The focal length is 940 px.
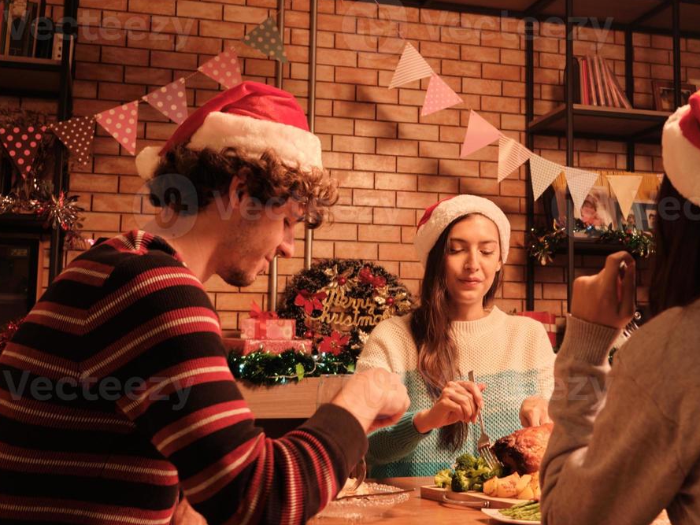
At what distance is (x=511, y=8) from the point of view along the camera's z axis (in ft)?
15.1

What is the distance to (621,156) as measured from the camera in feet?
15.4

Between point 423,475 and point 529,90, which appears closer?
point 423,475

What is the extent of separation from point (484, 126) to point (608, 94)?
2.10ft

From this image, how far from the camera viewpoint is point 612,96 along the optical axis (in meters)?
4.41

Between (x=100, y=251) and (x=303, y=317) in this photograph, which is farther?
(x=303, y=317)

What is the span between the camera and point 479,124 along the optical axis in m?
4.31

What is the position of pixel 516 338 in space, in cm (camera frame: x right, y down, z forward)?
(53, 24, 297)

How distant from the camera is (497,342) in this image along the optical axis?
2.96 meters

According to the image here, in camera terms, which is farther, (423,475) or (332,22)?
(332,22)

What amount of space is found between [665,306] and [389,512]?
70 centimetres

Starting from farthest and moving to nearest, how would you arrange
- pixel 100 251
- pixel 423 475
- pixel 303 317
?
pixel 303 317 > pixel 423 475 > pixel 100 251

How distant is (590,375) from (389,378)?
0.31 metres

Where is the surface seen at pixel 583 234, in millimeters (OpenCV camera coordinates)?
(1089, -132, 4336)

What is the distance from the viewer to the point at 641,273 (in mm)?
4594

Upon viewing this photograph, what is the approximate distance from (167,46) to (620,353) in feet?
11.2

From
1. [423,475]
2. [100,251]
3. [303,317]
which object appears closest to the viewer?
[100,251]

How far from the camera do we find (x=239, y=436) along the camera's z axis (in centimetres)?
123

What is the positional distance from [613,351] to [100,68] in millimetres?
2496

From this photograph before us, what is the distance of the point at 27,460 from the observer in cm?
128

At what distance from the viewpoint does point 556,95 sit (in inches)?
183

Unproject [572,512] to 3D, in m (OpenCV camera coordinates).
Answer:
(0.29, 0.33, 1.24)

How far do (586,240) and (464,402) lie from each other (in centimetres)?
262
